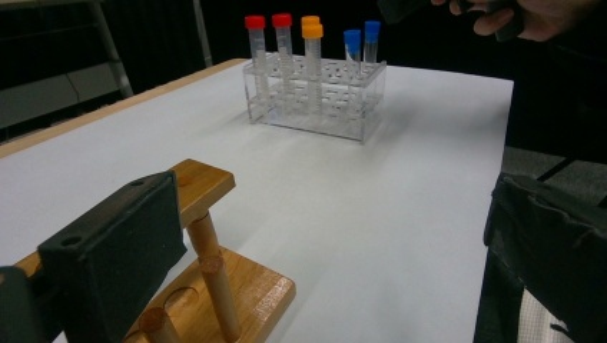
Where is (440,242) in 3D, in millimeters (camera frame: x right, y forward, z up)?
(101, 229, -52)

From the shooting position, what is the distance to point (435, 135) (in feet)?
1.200

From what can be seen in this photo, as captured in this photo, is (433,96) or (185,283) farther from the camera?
(433,96)

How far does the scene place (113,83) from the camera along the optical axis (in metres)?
1.713

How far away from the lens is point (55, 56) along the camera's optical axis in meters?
1.671

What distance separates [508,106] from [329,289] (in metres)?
0.382

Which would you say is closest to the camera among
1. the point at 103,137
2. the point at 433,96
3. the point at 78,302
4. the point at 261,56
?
the point at 78,302

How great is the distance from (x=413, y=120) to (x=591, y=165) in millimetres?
1466

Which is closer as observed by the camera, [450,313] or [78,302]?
[78,302]

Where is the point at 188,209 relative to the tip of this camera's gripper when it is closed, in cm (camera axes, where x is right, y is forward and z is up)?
(-6.3, 3.0, -1.0)

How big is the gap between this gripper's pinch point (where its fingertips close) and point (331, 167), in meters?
0.205

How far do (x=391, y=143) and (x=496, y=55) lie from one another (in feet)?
3.073

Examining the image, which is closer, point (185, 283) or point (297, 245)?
point (185, 283)

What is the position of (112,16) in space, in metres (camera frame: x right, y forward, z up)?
(-1.206, 1.945, 0.984)

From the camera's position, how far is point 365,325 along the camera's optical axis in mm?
180

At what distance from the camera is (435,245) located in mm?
227

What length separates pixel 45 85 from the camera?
145.7 centimetres

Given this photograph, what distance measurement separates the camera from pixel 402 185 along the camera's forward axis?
0.288 m

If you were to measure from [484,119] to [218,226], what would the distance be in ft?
1.142

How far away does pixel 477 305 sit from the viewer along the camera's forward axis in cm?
18.6

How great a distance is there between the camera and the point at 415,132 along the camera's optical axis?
1.223ft

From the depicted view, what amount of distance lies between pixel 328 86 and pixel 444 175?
153 mm

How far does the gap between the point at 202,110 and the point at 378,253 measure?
0.345m

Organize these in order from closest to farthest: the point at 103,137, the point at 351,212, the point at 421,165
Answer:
1. the point at 351,212
2. the point at 421,165
3. the point at 103,137

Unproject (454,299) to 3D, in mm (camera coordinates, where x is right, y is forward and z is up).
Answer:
(93, 191, -79)

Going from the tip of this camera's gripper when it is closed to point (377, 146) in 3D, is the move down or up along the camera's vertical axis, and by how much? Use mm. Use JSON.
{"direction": "up", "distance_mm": 36}

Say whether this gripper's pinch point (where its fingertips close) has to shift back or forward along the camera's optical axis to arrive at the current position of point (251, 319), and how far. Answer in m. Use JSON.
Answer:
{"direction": "forward", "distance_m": 0.057}
